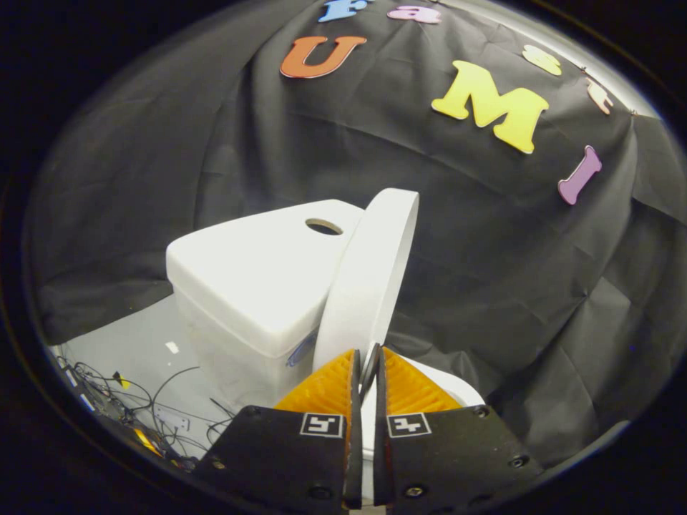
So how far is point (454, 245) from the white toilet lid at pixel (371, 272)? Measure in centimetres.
Roughly 83.5 cm.

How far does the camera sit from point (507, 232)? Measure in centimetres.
Roughly 73.8 cm.

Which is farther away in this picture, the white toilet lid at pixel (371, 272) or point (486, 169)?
Point (486, 169).

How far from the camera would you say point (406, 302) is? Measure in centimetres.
Roughly 103.7 cm.

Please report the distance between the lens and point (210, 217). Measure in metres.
Roughly 1.115 m.

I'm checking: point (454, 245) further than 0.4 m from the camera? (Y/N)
Y.

